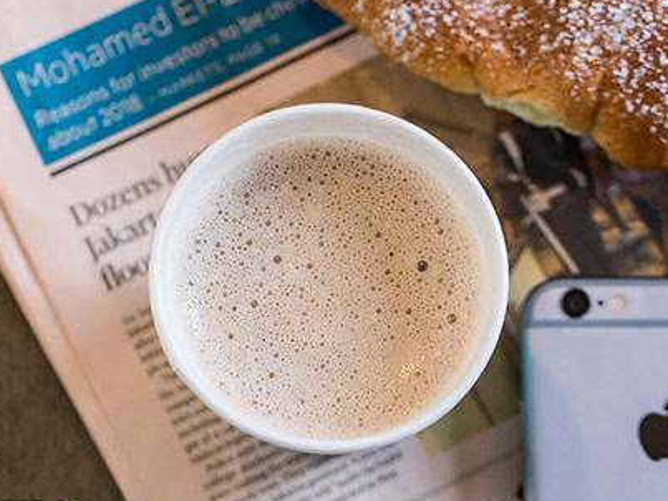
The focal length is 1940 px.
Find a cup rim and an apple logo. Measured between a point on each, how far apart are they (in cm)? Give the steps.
Cup rim: pixel (488, 276), depth ≈ 43.1 cm
Apple logo: pixel (663, 433), depth ≈ 47.3 cm
Difference in the image plane ≈ 6.1 cm
Depth difference = 47.3 - 43.1 = 4.2 cm
Total distance = sqrt(difference in the image plane^2 + depth difference^2) = sqrt(6.1^2 + 4.2^2) = 7.4 cm
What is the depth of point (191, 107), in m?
0.479
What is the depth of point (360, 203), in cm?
44.6
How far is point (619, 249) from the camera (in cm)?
48.1
